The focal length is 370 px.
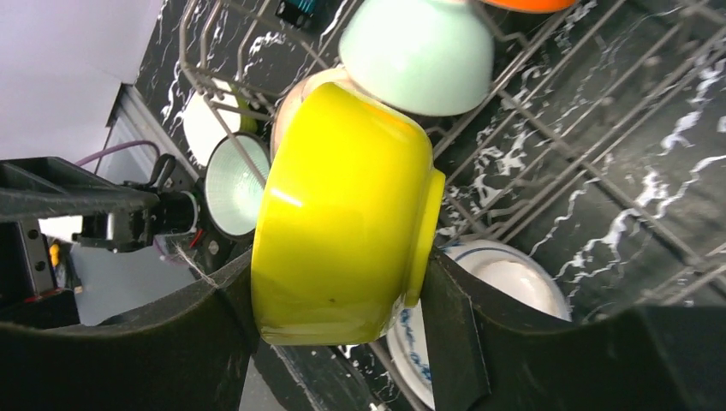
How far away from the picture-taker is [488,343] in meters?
0.073

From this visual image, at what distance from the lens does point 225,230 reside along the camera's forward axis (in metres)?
0.418

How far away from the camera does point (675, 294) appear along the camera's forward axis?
266 millimetres

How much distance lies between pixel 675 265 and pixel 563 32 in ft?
0.652

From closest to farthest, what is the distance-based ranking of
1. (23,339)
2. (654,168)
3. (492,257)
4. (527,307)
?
(23,339) → (527,307) → (492,257) → (654,168)

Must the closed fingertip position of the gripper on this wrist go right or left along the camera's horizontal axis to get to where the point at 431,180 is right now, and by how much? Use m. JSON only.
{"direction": "right", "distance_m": 0.033}

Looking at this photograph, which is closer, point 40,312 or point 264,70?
point 40,312

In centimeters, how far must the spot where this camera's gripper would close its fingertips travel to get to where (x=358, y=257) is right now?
3.4

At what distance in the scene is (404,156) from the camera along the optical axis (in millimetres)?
125

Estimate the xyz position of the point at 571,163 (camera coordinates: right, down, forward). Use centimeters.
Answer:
(16.9, -3.8, 29.9)

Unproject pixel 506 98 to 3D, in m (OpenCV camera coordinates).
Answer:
(0.125, -0.097, 0.323)

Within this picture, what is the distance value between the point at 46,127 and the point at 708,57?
2.843 ft

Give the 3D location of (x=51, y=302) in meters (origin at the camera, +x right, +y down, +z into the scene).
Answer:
(-0.189, 0.057, 0.223)

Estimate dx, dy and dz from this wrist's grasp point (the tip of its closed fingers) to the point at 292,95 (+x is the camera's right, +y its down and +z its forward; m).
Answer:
(-0.044, -0.100, 0.120)

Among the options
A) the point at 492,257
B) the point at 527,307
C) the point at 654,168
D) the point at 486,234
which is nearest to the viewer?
the point at 527,307

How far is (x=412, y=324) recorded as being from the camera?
0.698 feet

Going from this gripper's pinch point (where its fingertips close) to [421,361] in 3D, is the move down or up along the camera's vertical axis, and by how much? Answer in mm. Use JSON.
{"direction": "down", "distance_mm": 67}

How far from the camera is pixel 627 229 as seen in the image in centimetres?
28.0

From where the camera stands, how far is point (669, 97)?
26.6 centimetres

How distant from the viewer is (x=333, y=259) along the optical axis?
115mm

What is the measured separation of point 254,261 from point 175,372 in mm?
44

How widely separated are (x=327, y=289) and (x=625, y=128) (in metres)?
0.280

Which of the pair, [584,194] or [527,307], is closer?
[527,307]

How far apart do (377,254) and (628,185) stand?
257 mm

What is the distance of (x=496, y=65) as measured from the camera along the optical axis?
1.048ft

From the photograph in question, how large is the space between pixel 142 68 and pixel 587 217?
0.712 metres

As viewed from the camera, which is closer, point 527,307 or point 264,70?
point 527,307
